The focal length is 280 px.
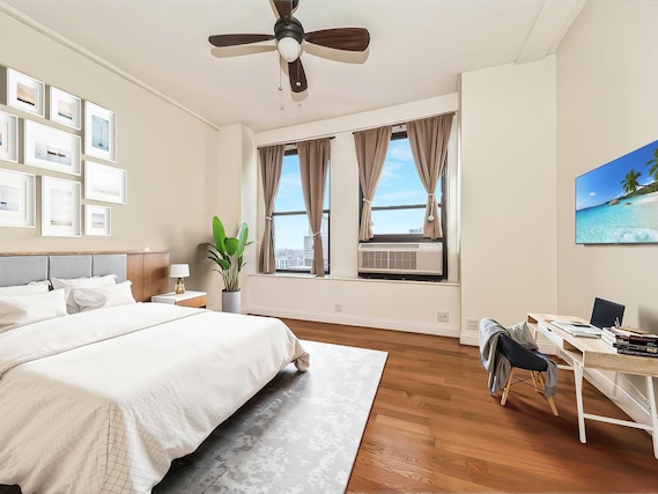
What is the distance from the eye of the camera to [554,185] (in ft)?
9.61

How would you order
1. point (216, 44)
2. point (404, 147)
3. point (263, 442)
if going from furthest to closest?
point (404, 147) → point (216, 44) → point (263, 442)

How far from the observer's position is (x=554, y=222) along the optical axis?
9.62ft

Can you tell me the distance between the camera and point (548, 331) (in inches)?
80.2

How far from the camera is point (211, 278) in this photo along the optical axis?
457 centimetres

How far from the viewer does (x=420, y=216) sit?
13.0 feet

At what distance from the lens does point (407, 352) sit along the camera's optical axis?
3072mm

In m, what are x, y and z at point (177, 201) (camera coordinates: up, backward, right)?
(0.64, -3.97, -2.15)

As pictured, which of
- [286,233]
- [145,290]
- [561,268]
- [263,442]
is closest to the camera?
[263,442]

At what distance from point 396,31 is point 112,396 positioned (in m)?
3.36

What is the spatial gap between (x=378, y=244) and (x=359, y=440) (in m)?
2.67

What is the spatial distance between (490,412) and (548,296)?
1663mm

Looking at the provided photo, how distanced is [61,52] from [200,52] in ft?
4.19

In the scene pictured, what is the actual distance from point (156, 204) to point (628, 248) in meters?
4.66

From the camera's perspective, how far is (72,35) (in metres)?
2.65

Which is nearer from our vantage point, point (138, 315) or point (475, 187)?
point (138, 315)

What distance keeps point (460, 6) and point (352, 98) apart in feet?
5.32

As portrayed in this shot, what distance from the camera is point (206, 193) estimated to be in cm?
452

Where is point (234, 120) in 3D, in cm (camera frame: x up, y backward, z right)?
(201, -447, -151)

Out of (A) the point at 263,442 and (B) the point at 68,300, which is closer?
(A) the point at 263,442

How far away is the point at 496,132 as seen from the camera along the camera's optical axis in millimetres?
3134

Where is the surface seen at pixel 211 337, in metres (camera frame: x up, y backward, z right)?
(-0.62, -1.93, -0.81)
